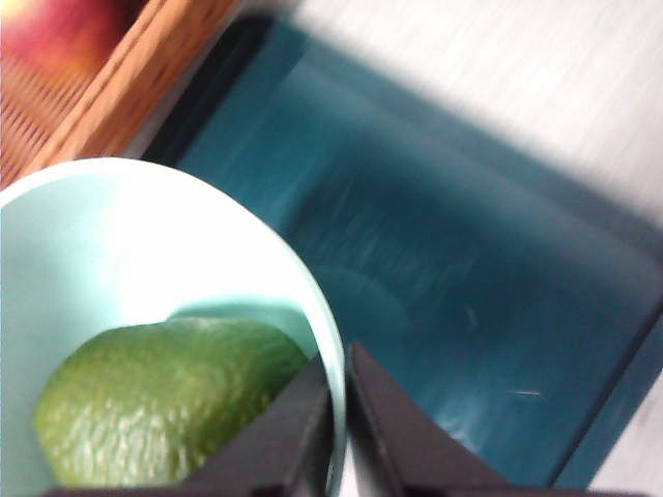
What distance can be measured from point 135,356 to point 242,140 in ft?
0.534

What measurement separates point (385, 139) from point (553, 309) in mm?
115

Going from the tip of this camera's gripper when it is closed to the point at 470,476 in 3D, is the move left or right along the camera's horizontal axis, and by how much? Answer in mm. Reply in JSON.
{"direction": "right", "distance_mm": 18}

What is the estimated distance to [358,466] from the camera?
107 mm

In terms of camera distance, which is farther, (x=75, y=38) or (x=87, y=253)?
(x=75, y=38)

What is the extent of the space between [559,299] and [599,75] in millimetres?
111

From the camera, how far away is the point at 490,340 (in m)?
0.217

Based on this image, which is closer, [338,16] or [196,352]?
[196,352]

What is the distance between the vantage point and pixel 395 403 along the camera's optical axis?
0.089 meters

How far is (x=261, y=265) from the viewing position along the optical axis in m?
0.139

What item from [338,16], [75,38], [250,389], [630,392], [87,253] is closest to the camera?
[250,389]

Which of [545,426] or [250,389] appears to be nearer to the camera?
[250,389]

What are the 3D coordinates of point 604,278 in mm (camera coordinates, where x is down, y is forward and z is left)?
(14, 212, -119)

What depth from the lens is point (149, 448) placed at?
0.351 feet

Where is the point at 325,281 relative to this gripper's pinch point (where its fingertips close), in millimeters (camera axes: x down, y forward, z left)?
(-12, 113, 8)

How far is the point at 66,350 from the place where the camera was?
15.1 centimetres

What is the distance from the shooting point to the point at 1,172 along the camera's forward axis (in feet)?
0.909

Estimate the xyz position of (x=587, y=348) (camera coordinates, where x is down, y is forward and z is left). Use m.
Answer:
(0.045, 0.209, -0.110)

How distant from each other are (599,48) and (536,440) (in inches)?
7.42

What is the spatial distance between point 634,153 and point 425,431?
200 millimetres

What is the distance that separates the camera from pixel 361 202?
23.8 centimetres

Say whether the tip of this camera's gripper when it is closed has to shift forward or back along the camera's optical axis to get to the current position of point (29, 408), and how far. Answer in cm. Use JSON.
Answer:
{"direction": "forward", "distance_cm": 1.9}

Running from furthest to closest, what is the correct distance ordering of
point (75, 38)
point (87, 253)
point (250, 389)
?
point (75, 38) > point (87, 253) > point (250, 389)

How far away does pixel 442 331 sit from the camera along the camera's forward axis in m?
0.222

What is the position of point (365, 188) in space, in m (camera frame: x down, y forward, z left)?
(-0.030, 0.239, -0.013)

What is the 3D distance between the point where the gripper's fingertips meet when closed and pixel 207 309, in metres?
0.056

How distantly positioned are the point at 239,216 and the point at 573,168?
0.179 metres
